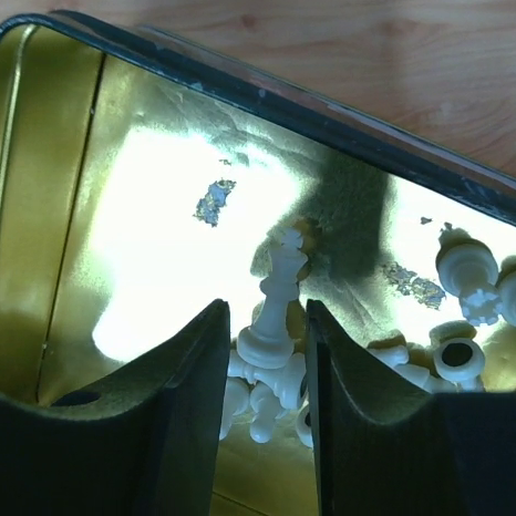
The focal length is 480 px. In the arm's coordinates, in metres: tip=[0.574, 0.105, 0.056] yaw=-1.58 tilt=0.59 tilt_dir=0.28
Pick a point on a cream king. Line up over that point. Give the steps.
Cream king: pixel (280, 278)
Going straight down, the gripper lands at: (272, 299)
Gap right in the picture ≈ 0.002 m
Gap up in the picture ≈ 0.007 m
Picture right, in the arm's axes = (cos(yaw), sin(yaw)) = (cos(-1.58), sin(-1.58)) = (-0.009, -1.000)
Picture up, in the arm's axes = (-sin(yaw), cos(yaw)) = (1.000, -0.009)
Move = gap right × picture right + gap up × picture up = 0.002 × (-0.009, -1.000) + 0.007 × (1.000, -0.009) = (0.007, -0.002) m
Target = tip + move = (0.574, 0.105) + (0.007, -0.002) = (0.581, 0.103) m
Length of the move = √(0.007² + (-0.002)²) = 0.007 m
Already lined up (within 0.02 m)? 0.007 < 0.02, so yes
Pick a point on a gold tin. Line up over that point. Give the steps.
Gold tin: pixel (31, 206)
Going straight down, the gripper lands at: (272, 299)
Gap right in the picture ≈ -0.068 m
Gap up in the picture ≈ 0.033 m
Picture right, in the arm's axes = (cos(yaw), sin(yaw)) = (cos(-1.58), sin(-1.58)) = (-0.009, -1.000)
Picture up, in the arm's axes = (-sin(yaw), cos(yaw)) = (1.000, -0.009)
Move = gap right × picture right + gap up × picture up = -0.068 × (-0.009, -1.000) + 0.033 × (1.000, -0.009) = (0.034, 0.068) m
Target = tip + move = (0.574, 0.105) + (0.034, 0.068) = (0.608, 0.173) m
Length of the move = √(0.034² + 0.068²) = 0.076 m
Already lined up (within 0.02 m)? 0.076 ≥ 0.02, so no
